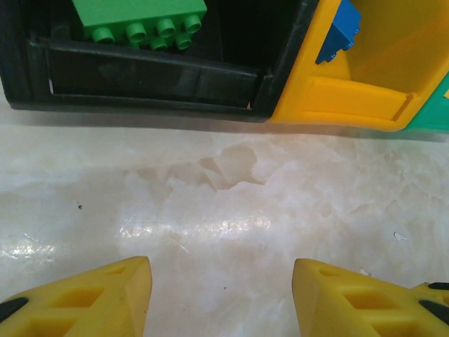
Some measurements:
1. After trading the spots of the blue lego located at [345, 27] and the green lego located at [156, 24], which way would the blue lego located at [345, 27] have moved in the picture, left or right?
left
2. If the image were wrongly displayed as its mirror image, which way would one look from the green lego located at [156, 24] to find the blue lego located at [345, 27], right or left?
left
